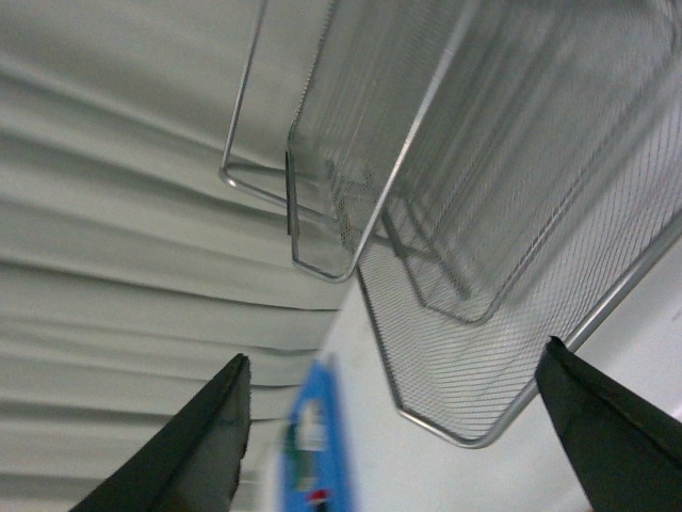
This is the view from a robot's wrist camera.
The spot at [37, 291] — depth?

Depth: 624 mm.

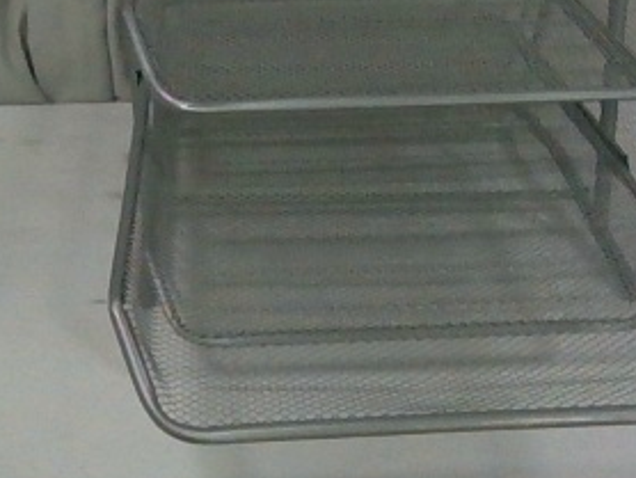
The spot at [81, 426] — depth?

Depth: 446 mm.

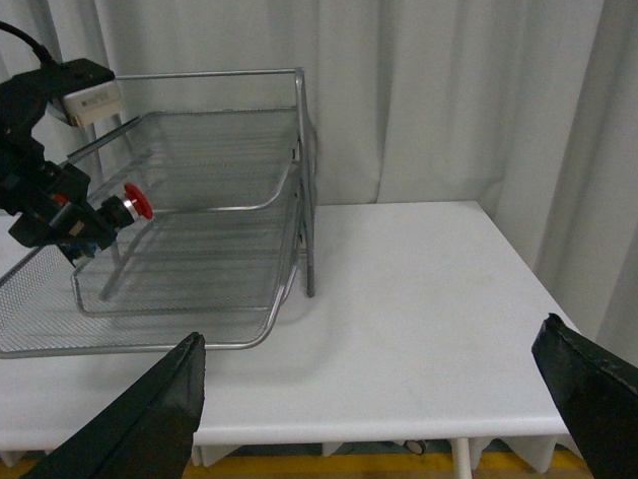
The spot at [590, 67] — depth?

Depth: 602 mm.

